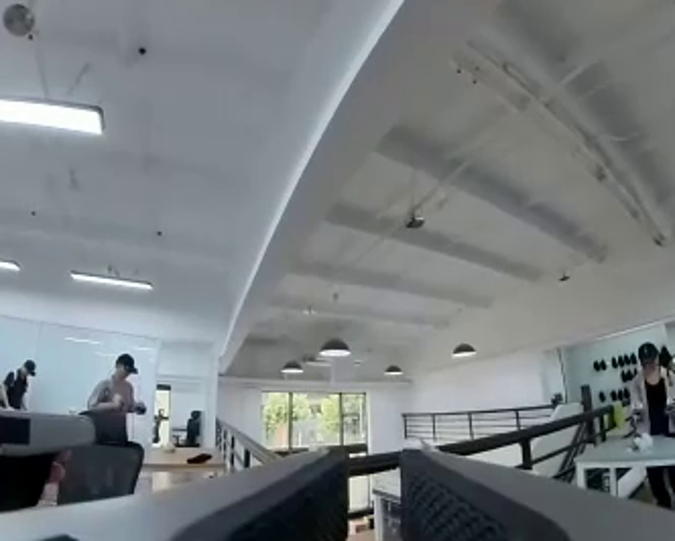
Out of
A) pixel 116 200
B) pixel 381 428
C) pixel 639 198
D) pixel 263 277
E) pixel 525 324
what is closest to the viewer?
pixel 263 277

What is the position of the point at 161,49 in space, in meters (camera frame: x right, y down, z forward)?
(-1.455, -1.815, 2.125)

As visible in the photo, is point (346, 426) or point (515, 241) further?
point (346, 426)

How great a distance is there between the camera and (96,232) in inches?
178.33

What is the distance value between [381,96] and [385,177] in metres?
2.714

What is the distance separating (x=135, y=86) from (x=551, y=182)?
4626mm

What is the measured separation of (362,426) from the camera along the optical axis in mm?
7348

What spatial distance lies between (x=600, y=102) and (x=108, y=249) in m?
7.217

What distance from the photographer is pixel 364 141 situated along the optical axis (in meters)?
1.174

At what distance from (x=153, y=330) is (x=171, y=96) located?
14.198 feet

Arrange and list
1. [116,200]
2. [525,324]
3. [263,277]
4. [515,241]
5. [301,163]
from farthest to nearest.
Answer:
1. [525,324]
2. [515,241]
3. [116,200]
4. [263,277]
5. [301,163]

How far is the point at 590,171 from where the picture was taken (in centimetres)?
273.4

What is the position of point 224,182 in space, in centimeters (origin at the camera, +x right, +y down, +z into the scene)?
(-138.4, -109.2, 369.1)

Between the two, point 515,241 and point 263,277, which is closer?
point 263,277

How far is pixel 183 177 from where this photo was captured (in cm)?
360.2

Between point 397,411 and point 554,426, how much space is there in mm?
6107

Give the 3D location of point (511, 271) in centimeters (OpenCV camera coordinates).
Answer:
(345.9, -3.7, 558.2)

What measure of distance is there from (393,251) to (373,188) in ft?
5.567

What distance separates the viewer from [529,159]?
9.964 feet

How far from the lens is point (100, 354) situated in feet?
16.071

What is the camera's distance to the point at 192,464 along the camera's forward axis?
2.253m

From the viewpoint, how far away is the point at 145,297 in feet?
18.062

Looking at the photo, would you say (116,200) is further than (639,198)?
Yes
